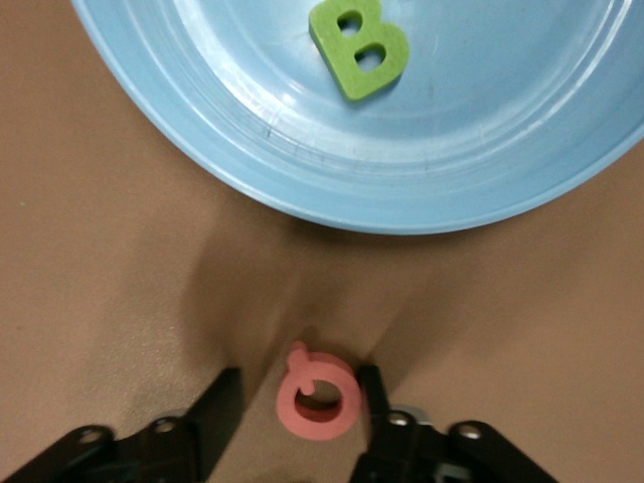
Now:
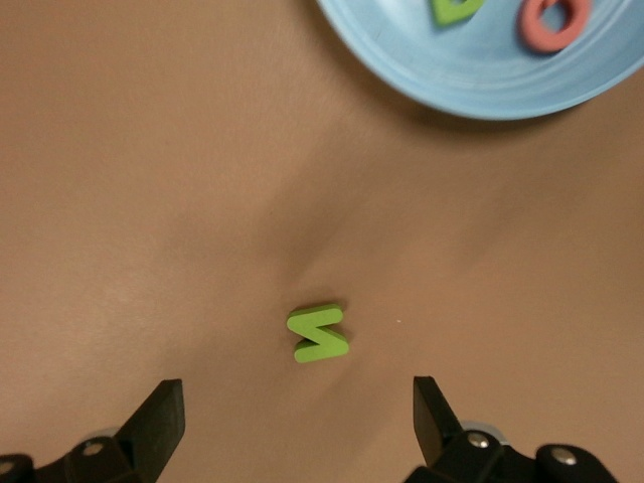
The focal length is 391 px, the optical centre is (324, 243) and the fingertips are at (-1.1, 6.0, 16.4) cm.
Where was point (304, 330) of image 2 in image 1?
out of view
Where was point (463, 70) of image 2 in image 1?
[403, 154]
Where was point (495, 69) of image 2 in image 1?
[451, 143]
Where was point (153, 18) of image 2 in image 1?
out of view
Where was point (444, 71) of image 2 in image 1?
[375, 162]
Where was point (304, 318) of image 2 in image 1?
out of view
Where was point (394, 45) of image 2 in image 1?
[295, 142]
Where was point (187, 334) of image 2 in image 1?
out of view
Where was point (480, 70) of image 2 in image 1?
[429, 148]
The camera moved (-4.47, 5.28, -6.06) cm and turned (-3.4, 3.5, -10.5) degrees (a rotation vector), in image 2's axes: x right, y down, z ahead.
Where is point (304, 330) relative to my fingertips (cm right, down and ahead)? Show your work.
Match in image 1: out of view, so can't triangulate
Depth ~ 22.0 cm
Right of the camera = (x - centre x) * depth / focal length = (304 - 324) * 22.0 / 391 = -1.1 cm
Down from the camera = (y - centre y) * depth / focal length = (330 - 243) * 22.0 / 391 = 4.9 cm
From the fingertips = (right, down, depth) - fingertips = (-1.1, 4.9, 22.0) - (-1.1, 6.0, 16.4) = (0.0, -1.1, 5.6) cm
If I closed now, would that point be between the fingertips? no
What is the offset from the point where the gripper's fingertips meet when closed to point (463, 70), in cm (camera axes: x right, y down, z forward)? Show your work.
Match in image 1: (403, 154)
Lens distortion: small
Corrected for the turn = (403, 154) rotated by (3.4, -3.5, 10.5) degrees = (396, 144)
Parallax in y = 144 - 70 = 74 px
Pixels from centre = 144 - 243 = -99 px
Depth = (focal length * move down - pixels from centre * move ahead) / parallax = (391 * 5.28 - (-99) * (-6.06)) / 74 = (2064.48 - 599.94) / 74 = 1464.54 / 74 = 19.8 cm
Right of the camera = (x - centre x) * depth / focal length = (463 - 324) * 19.8 / 391 = 7.0 cm
Down from the camera = (y - centre y) * depth / focal length = (70 - 243) * 19.8 / 391 = -8.8 cm
From the fingertips = (right, down, depth) - fingertips = (7.0, -8.8, 19.8) - (-1.1, 6.0, 16.4) = (8.1, -14.8, 3.4) cm
If I closed now, would that point be between the fingertips? no
